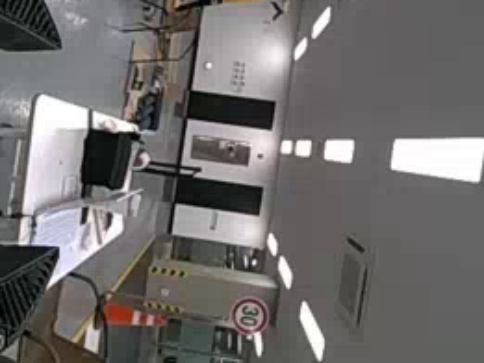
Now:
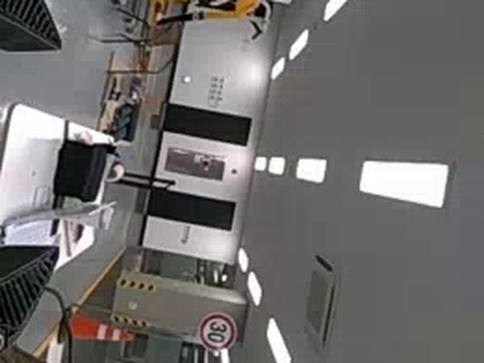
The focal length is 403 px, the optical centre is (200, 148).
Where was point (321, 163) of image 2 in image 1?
[349, 144]
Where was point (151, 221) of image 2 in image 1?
[179, 208]
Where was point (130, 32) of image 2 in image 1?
[149, 20]
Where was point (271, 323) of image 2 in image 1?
[303, 306]
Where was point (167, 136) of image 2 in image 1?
[191, 123]
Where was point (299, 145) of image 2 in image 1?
[325, 126]
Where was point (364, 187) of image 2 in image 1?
[395, 166]
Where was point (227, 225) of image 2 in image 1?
[255, 209]
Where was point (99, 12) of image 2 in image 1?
[117, 1]
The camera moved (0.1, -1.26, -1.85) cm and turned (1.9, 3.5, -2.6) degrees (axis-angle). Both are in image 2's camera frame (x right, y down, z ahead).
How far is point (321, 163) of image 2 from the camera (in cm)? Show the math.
In image 1: (349, 144)
Lens distortion: small
Without the rotation = (349, 144) rotated by (-1.9, -3.5, 2.6) degrees = (321, 163)
Parallax in x = 321 - 321 = 0 px, too small to triangulate
Depth ≈ 502.8 cm
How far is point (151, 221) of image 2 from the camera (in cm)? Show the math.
In image 1: (179, 208)
Lens distortion: small
Without the rotation = (179, 208) rotated by (-1.9, -3.5, 2.6) degrees = (151, 220)
Parallax in y = 220 - 221 = -1 px, too small to triangulate
Depth ≈ 986.2 cm
